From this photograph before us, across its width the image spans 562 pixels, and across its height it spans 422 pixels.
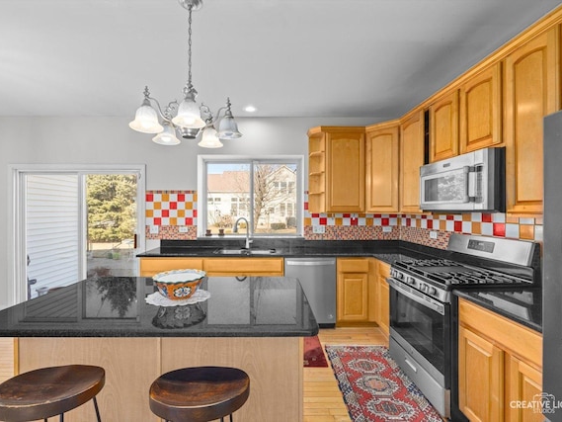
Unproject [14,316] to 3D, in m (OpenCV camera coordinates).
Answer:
(-1.14, 0.45, 1.37)

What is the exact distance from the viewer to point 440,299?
1984mm

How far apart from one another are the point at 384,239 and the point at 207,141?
2.76 metres

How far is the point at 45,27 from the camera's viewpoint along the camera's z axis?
204 centimetres

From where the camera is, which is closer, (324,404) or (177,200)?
(324,404)

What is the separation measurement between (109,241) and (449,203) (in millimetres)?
3807

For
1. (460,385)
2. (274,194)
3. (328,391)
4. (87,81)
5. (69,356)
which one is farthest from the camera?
(274,194)

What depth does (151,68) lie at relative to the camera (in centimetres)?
267

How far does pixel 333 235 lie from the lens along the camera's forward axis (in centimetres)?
412

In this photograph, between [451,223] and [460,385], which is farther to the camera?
[451,223]

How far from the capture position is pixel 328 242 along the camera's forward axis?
4111mm

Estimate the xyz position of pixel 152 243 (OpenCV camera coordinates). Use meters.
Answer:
(-1.61, 0.41, 4.06)

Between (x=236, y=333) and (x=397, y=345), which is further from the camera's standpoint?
(x=397, y=345)

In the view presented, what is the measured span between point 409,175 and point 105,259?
3.71m

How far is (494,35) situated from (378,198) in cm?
176

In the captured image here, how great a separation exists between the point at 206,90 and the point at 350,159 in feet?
5.62

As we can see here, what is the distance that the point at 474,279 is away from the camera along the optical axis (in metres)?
2.06

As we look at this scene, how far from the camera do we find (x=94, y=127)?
3997 mm

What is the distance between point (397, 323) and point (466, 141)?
1470 millimetres

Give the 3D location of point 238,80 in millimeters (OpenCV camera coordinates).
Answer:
(-382, -1165, 2932)

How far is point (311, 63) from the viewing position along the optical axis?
263 cm

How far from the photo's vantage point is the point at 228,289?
1.91 m

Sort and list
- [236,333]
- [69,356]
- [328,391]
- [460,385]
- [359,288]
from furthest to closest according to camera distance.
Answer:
[359,288]
[328,391]
[460,385]
[69,356]
[236,333]
